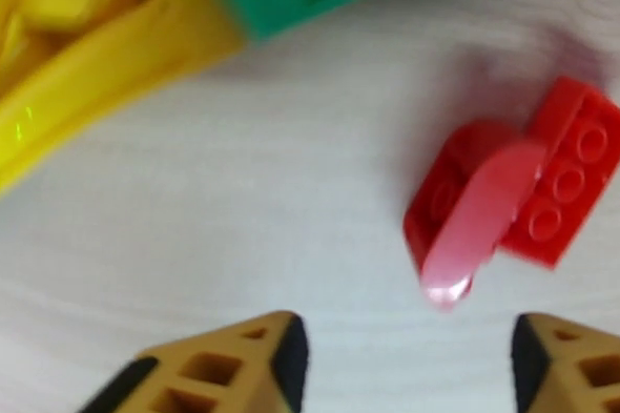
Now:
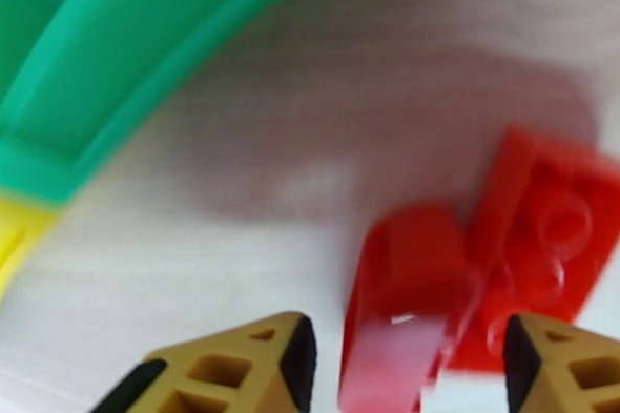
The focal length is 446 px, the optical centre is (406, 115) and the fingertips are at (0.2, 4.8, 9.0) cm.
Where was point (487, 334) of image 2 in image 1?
[529, 223]
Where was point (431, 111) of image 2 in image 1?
[514, 55]
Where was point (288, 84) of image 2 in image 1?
[429, 12]
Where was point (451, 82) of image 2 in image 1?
[530, 39]
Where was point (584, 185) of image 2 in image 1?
[607, 117]
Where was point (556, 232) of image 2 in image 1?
[588, 141]
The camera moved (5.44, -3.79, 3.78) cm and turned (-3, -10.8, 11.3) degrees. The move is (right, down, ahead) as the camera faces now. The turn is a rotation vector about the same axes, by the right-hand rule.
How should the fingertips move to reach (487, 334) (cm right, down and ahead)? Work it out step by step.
Match in image 1: (529, 223)
Lens distortion: too large to triangulate
Depth by eye ≈ 9.4 cm
Right of the camera ≈ 1.9 cm
Down from the camera ≈ 5.2 cm
Offset = (right, down, depth) − fingertips = (1.9, 5.2, 9.4) − (0.2, 4.8, 9.0) = (1.7, 0.4, 0.4) cm
Is that point where the fingertips would close? yes
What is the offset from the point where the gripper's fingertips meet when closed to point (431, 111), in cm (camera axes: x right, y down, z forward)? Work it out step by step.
Match in image 1: (514, 55)
Lens distortion: small
With the camera's turn undone = (514, 55) rotated by (3, 10.8, -11.3) degrees = (592, -4)
Shift in x = 592 − 431 = 161 px
Pixels from centre = 592 − 406 = 186 px
Depth = (focal length × move right − pixels from centre × move ahead) ÷ shift = (446 × 5.44 − 186 × 3.78) ÷ 161 = (2426.24 − 703.08) ÷ 161 = 1723.16 ÷ 161 = 10.7 cm
Right of the camera = (x − centre x) × depth ÷ focal length = (431 − 406) × 10.7 ÷ 446 = 0.6 cm
Down from the camera = (y − centre y) × depth ÷ focal length = (111 − 115) × 10.7 ÷ 446 = -0.1 cm
Offset = (right, down, depth) − fingertips = (0.6, -0.1, 10.7) − (0.2, 4.8, 9.0) = (0.4, -4.9, 1.7) cm
Is that point where the fingertips would close? no
